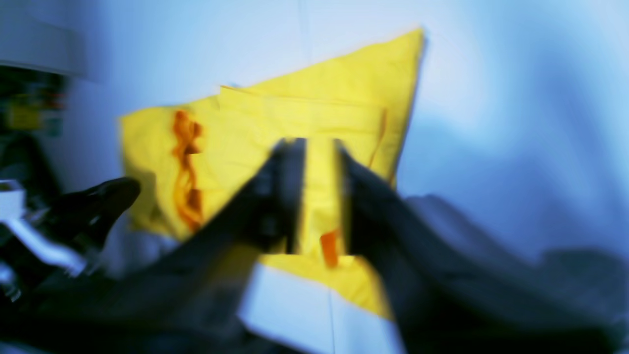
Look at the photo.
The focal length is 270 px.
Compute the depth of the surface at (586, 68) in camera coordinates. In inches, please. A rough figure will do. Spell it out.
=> six inches
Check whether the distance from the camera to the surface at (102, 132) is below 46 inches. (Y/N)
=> Y
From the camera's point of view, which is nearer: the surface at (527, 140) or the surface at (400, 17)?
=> the surface at (527, 140)
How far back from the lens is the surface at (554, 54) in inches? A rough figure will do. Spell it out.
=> six inches
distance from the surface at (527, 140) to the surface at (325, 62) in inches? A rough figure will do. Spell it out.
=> seven inches
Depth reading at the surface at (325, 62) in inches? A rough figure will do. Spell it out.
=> ten inches
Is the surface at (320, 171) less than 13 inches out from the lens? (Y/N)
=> Y
